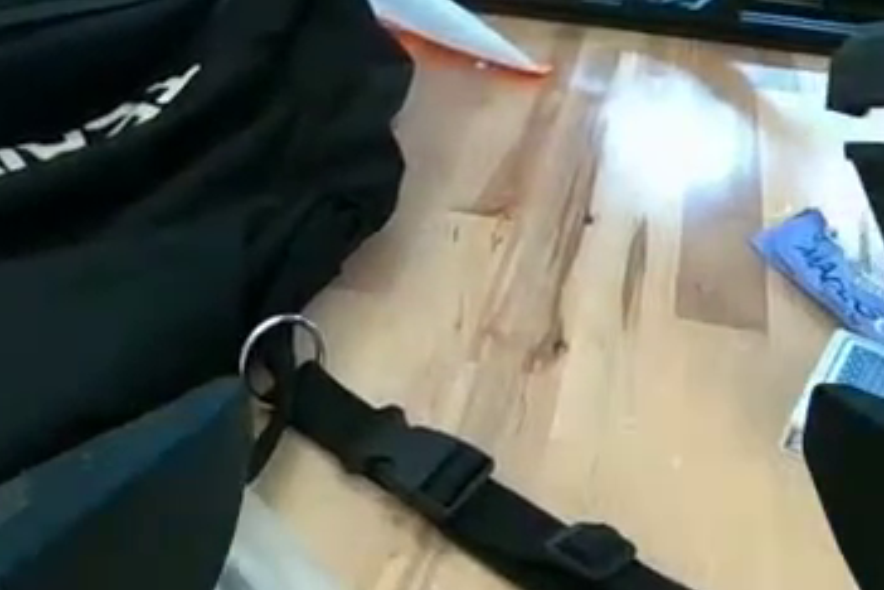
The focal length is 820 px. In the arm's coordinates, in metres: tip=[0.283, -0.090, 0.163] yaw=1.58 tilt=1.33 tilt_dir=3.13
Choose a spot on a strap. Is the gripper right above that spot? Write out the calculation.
Strap: at (467, 497)
Going straight down, the gripper lands: below the image
Offset right in the image ≈ 0.004 m
Offset up in the image ≈ 0.116 m
Image right, in the arm's axes = (cos(yaw), sin(yaw)) = (cos(1.58), sin(1.58)) = (-0.009, 1.000)
Image up, in the arm's axes = (-sin(yaw), cos(yaw)) = (-1.000, -0.009)
Move = offset right × image right + offset up × image up = 0.004 × (-0.009, 1.000) + 0.116 × (-1.000, -0.009) = (-0.116, 0.003) m
Target = tip + move = (0.283, -0.090) + (-0.116, 0.003) = (0.167, -0.087) m
Distance to move = √((-0.116)² + 0.003²) = 0.116 m
Lined up (within 0.02 m)? 0.116 ≥ 0.02, so no
